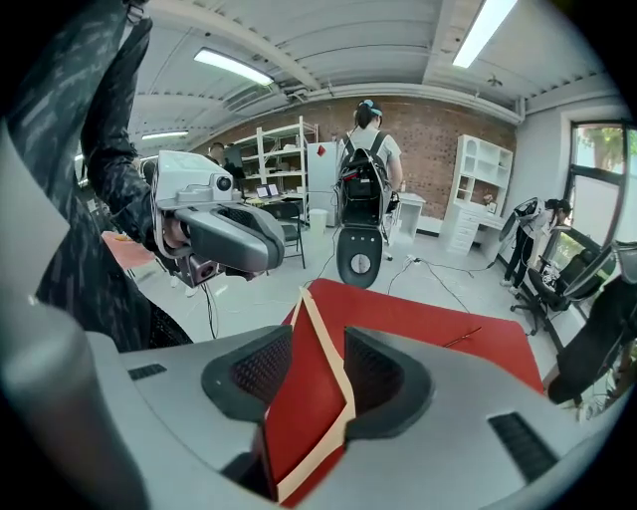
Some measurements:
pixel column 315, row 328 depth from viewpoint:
27.4 centimeters
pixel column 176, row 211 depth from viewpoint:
10.1 centimeters
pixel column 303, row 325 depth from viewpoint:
29.0 centimeters
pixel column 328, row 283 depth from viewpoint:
40.3 centimeters
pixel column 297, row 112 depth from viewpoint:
277.7 centimeters
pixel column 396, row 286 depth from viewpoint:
158.2 centimeters
